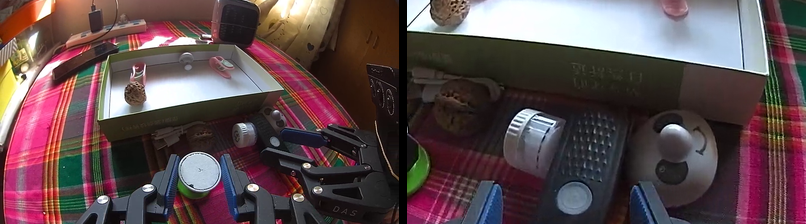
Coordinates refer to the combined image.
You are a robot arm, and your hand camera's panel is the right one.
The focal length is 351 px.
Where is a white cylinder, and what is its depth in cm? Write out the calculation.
Pixel: (533, 139)
Endpoints: (521, 170), (541, 112)
Apparent size = sqrt((541 - 521)^2 + (170 - 112)^2) = 61 px
True size: about 2.5 cm
Depth = focal length * true size / apparent size = 351 * 2.5 / 61 = 14.4 cm
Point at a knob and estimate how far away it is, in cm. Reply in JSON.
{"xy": [672, 156], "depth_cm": 12.8}
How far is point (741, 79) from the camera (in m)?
0.13
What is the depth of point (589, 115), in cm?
14.4
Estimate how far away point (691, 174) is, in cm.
12.3
